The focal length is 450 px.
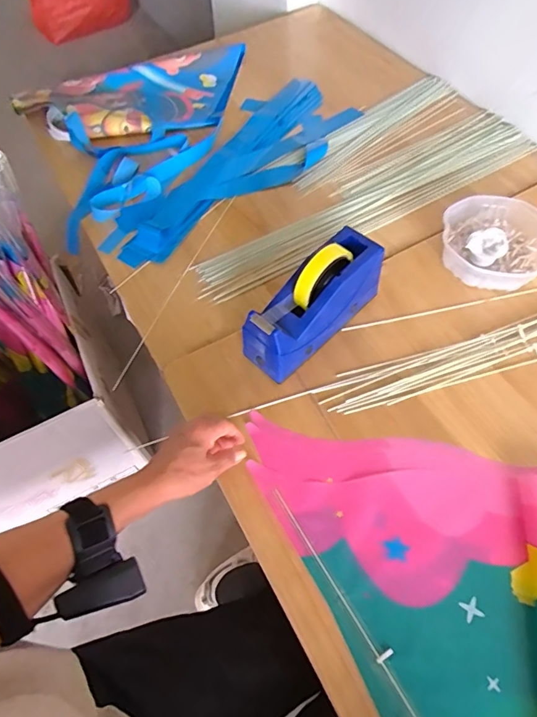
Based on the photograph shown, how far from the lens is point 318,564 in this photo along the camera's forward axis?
471 mm

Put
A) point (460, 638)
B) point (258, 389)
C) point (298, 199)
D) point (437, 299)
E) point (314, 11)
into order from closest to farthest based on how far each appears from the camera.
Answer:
point (460, 638) < point (258, 389) < point (437, 299) < point (298, 199) < point (314, 11)

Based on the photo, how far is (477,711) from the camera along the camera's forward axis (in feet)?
1.332

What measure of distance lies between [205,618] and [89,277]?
1.079 m

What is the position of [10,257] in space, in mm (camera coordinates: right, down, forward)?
(-426, -166, 753)

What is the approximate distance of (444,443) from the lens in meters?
0.537

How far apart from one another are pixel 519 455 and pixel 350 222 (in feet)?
1.411

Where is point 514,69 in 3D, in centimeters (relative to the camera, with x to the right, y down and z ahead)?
(53.2, -62.4, 97.6)

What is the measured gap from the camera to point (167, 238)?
2.400 ft

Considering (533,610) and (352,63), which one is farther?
(352,63)

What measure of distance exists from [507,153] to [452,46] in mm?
452

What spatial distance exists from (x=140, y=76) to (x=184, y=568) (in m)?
1.069

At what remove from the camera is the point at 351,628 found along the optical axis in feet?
1.450

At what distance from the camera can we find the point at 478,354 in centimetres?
58.6

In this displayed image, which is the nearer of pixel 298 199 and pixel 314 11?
pixel 298 199

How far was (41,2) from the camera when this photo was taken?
85.83 inches

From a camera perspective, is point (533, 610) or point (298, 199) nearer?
point (533, 610)

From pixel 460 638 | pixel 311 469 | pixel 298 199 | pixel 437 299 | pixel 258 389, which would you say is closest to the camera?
pixel 460 638

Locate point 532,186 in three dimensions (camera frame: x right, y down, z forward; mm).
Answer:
(449, -291, 767)

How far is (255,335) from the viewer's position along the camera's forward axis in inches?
21.21

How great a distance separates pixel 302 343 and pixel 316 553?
23.6 centimetres

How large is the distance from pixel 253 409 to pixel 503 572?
31.8cm

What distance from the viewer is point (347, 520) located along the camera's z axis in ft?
1.610
